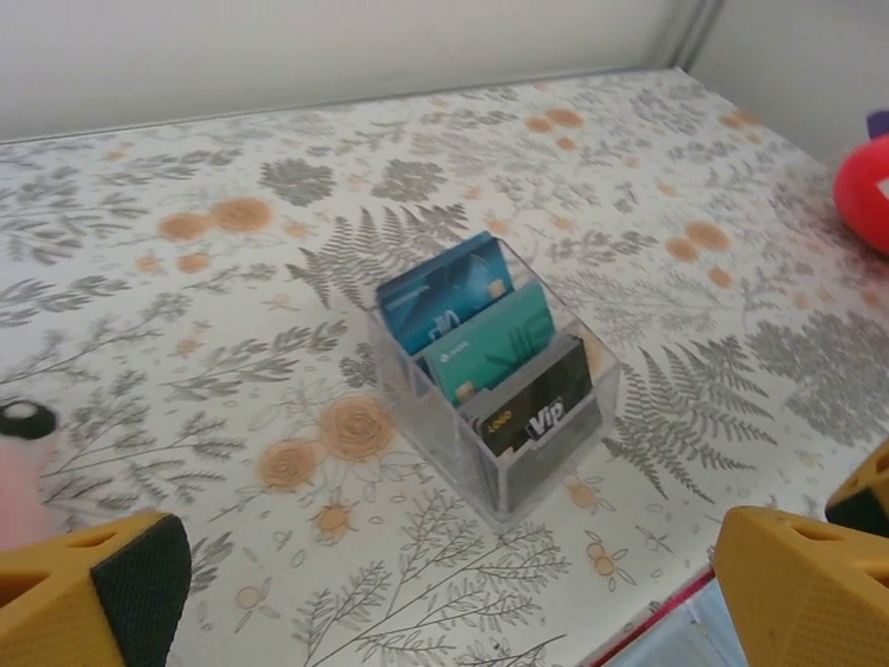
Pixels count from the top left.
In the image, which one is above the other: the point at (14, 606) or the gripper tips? the gripper tips
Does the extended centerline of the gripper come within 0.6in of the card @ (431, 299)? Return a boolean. false
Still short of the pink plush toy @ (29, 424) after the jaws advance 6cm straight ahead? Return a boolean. true
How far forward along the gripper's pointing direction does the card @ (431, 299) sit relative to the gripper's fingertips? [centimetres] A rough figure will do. 20
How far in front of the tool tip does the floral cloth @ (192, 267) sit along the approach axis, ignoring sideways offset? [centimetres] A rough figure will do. 27
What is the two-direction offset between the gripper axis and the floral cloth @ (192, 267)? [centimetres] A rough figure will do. left 17; down 4
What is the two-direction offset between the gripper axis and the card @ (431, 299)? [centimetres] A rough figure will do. left 1; down 3
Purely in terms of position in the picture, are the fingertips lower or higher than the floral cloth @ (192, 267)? lower
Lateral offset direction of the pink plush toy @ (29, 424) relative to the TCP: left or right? left
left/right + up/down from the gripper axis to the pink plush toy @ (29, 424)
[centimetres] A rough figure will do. left 17; down 6
